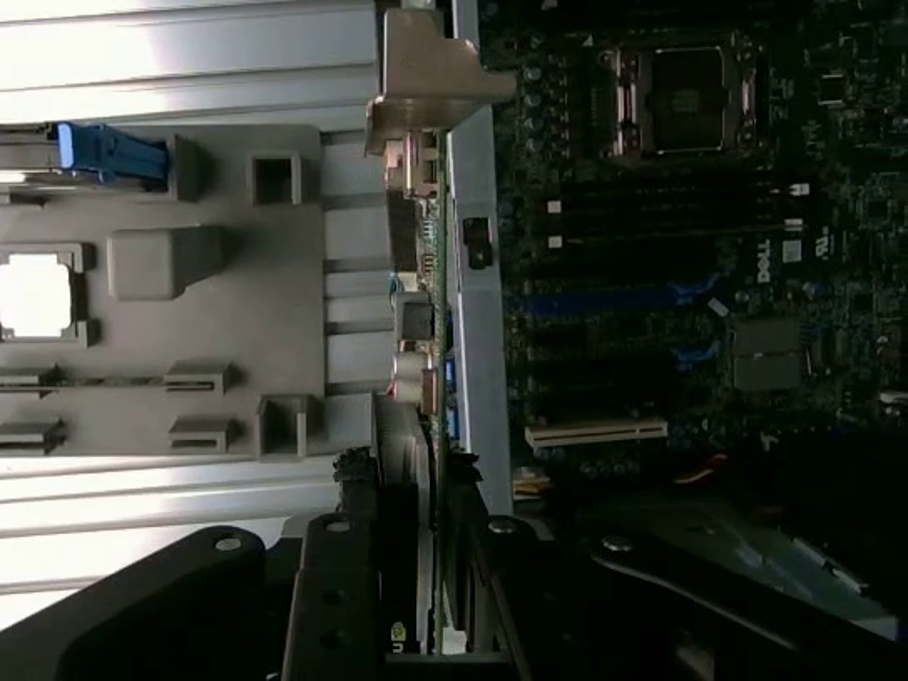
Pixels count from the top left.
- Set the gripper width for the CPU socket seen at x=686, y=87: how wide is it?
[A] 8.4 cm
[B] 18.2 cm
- [A]
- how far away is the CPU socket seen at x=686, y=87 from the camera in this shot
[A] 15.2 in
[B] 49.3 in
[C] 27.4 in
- [A]
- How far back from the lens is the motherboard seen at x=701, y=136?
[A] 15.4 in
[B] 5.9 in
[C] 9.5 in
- [A]
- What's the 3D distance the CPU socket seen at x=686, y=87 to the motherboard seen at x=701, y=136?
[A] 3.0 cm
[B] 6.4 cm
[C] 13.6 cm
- [A]
